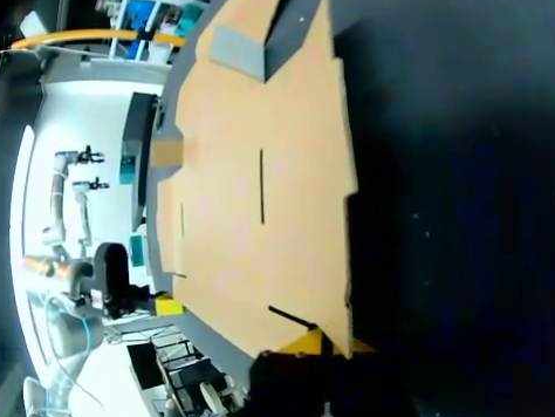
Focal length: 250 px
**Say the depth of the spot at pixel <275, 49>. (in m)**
0.146

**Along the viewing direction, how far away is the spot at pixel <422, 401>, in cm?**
6.0

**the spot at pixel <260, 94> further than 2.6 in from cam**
Yes

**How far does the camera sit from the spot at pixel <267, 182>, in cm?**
13.4

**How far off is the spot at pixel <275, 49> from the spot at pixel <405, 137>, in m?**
0.121

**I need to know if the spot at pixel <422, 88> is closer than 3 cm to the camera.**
No

